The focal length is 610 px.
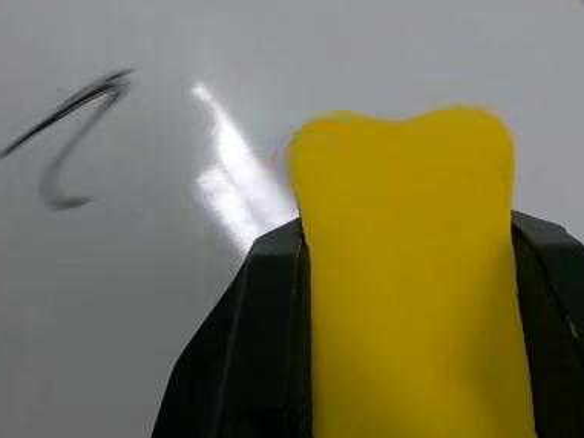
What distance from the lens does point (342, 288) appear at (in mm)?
83

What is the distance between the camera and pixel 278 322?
0.070m

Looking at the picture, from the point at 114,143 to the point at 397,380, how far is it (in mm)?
83

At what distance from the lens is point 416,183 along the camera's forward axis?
0.292 feet

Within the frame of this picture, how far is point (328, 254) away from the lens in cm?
8.6

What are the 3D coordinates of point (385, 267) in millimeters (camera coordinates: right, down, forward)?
(13, 7, 83)

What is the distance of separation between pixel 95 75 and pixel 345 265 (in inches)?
3.20

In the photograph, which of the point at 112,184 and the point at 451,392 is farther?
the point at 112,184

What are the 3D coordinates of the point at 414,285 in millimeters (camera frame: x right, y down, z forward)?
(17, 9, 82)

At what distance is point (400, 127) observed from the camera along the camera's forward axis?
0.093 meters

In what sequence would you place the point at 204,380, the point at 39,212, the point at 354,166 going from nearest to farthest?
the point at 204,380 → the point at 354,166 → the point at 39,212

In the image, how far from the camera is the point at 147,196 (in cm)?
12.8

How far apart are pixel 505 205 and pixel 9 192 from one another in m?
0.097

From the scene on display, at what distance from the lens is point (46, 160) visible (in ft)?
0.424

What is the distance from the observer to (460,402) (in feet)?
0.242

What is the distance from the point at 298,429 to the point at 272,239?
0.107ft

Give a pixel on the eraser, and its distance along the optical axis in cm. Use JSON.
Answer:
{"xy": [406, 276], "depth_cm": 8.2}
